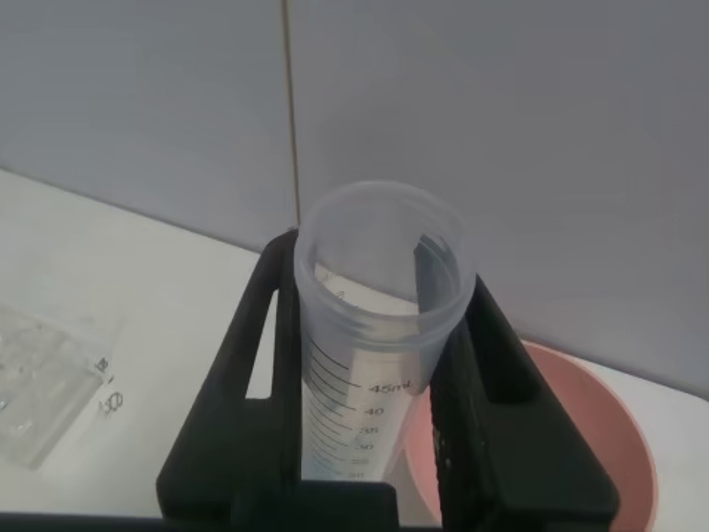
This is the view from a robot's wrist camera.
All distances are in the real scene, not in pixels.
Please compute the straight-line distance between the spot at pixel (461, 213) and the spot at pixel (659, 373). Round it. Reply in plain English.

Straight line: 0.22 m.

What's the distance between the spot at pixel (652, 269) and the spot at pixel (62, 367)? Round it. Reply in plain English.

It's about 0.45 m.

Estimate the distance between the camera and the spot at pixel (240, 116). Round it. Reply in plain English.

Estimated at 0.37 m.

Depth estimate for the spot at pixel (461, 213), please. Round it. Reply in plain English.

Around 0.36 m.

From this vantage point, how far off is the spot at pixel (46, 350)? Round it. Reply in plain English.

0.38 m from the camera.

